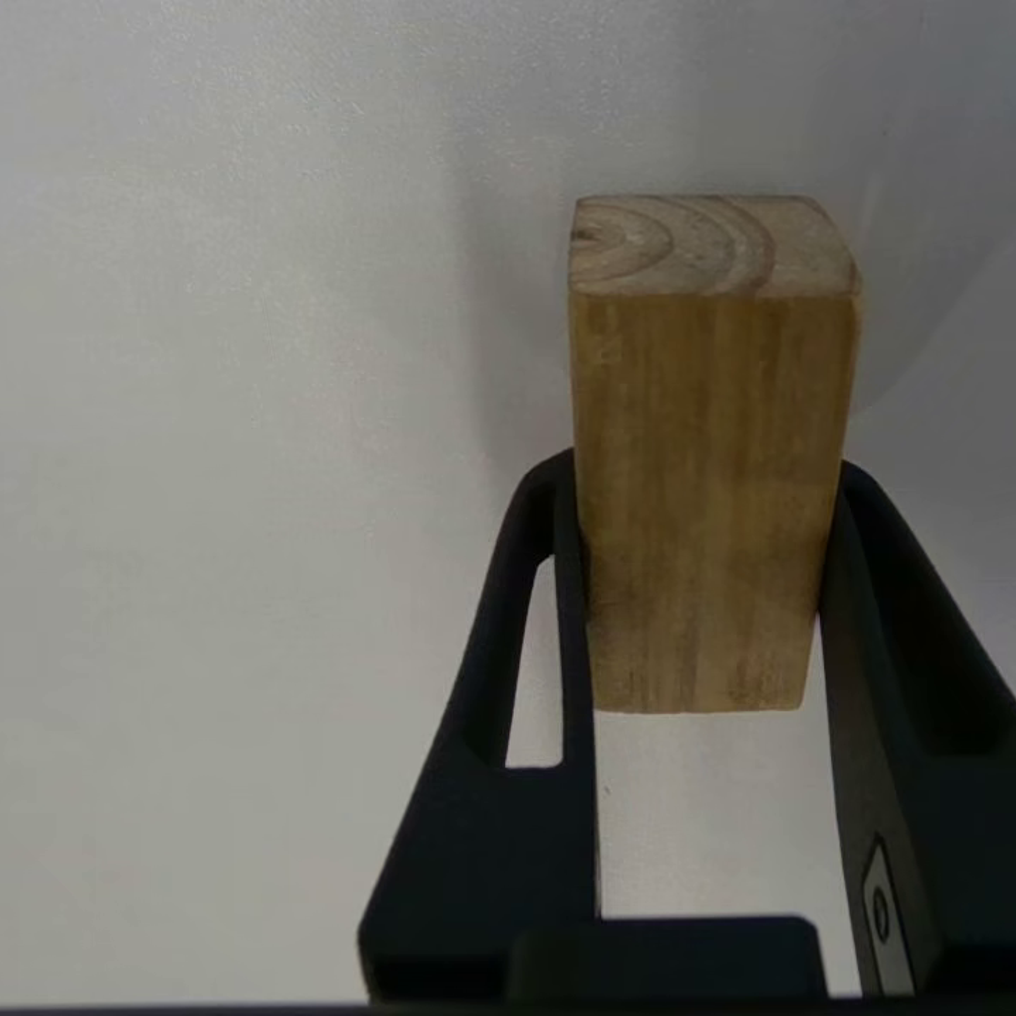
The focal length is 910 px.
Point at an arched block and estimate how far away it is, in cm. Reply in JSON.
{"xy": [713, 453], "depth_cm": 9.5}
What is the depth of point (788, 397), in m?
0.091
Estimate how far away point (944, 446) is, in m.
0.126
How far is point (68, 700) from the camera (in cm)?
17.7
